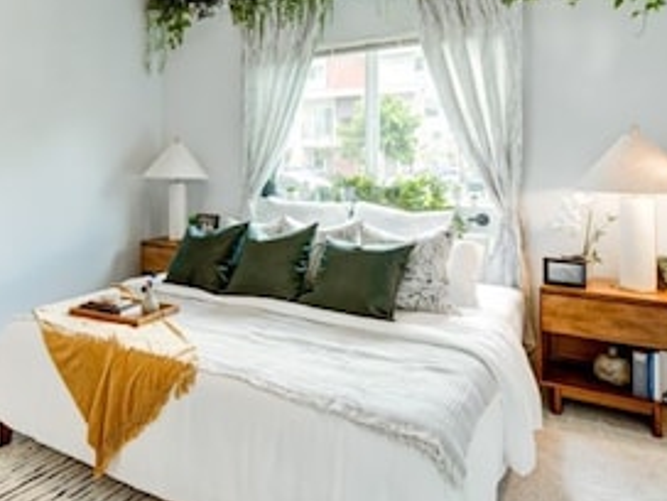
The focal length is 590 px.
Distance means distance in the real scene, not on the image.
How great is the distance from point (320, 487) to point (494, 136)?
2323 millimetres

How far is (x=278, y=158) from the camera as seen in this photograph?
13.6ft

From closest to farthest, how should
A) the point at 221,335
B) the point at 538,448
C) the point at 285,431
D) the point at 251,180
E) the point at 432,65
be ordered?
1. the point at 285,431
2. the point at 221,335
3. the point at 538,448
4. the point at 432,65
5. the point at 251,180

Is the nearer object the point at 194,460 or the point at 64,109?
the point at 194,460

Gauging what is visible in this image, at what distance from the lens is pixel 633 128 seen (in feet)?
10.4

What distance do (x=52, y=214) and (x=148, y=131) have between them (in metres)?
1.10

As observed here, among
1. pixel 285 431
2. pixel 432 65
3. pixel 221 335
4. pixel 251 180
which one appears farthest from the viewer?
pixel 251 180

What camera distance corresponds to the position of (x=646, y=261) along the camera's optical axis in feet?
10.4

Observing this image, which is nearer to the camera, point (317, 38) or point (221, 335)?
point (221, 335)

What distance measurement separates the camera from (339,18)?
12.8 feet

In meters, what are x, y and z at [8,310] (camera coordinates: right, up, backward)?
(-2.07, -0.38, -3.54)

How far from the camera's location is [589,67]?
3366mm

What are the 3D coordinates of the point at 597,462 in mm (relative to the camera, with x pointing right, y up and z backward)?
(1042, -842, -2885)

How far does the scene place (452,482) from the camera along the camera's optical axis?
176 cm

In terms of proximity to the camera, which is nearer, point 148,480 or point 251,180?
point 148,480

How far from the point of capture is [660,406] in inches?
125

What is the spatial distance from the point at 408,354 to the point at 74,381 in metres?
1.28

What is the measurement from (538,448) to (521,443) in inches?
21.1

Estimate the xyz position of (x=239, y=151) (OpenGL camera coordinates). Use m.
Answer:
(-0.73, 0.75, -4.31)

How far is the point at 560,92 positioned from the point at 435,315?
1514 mm

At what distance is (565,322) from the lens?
319cm

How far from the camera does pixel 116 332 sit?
2360 mm

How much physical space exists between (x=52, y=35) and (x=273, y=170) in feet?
5.83
